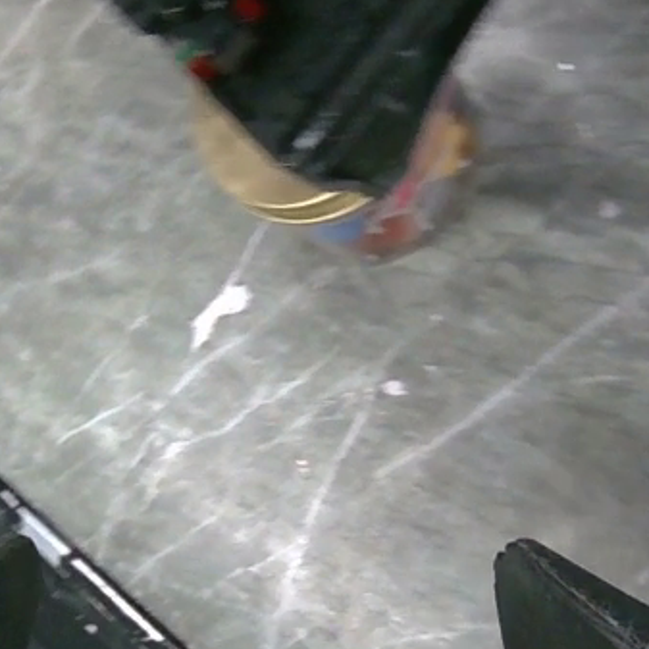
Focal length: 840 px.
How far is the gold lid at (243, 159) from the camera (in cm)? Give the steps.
Physical span ≈ 5.6 cm
Endpoints: (192, 126), (333, 218)
Span in the image = √((333 - 192)² + (218 - 126)²) = 168 px
Distance = focal length · physical span / span in the image = 840 · 5.6 / 168 = 28.0 cm
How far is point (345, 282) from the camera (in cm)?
32.0
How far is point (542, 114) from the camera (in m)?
0.29
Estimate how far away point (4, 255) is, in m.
0.40
